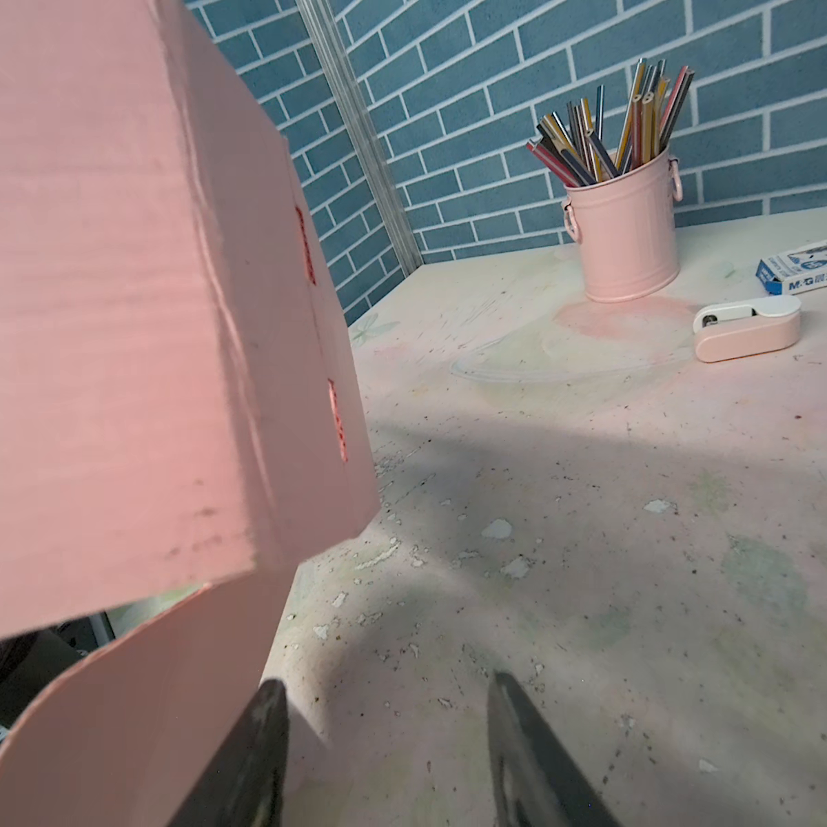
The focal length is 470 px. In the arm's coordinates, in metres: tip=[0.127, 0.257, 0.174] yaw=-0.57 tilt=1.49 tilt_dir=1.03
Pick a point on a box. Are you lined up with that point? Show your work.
Box: pixel (107, 322)
Going straight down, the gripper lands at: (375, 700)
Offset right in the image ≈ -0.002 m
Offset up in the image ≈ 0.008 m
Image right, in the arm's axes = (cos(yaw), sin(yaw)) = (cos(-0.57), sin(-0.57)) = (0.842, -0.540)
Image up, in the arm's axes = (-sin(yaw), cos(yaw)) = (0.540, 0.842)
Move = offset right · image right + offset up · image up = -0.002 · (0.842, -0.540) + 0.008 · (0.540, 0.842) = (0.003, 0.008) m
Goal = tip + move = (0.127, 0.257) + (0.003, 0.008) = (0.130, 0.265) m
Length of the move = √(0.003² + 0.008²) = 0.009 m
Lined up (within 0.02 m)? 0.009 < 0.02, so yes
